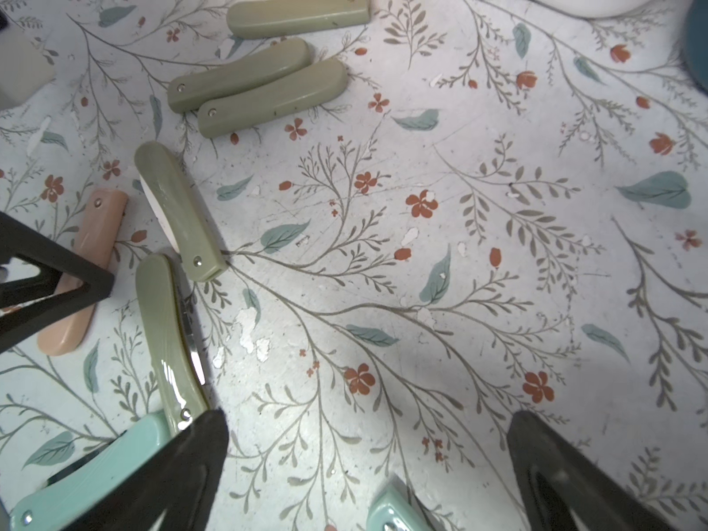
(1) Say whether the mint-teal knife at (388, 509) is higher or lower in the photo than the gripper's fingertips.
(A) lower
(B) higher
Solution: (A)
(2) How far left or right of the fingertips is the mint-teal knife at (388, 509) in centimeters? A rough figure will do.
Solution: Right 1 cm.
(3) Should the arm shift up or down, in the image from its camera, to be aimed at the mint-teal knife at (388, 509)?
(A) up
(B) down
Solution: (B)
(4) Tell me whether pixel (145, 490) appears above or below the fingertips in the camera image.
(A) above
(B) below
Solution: (B)
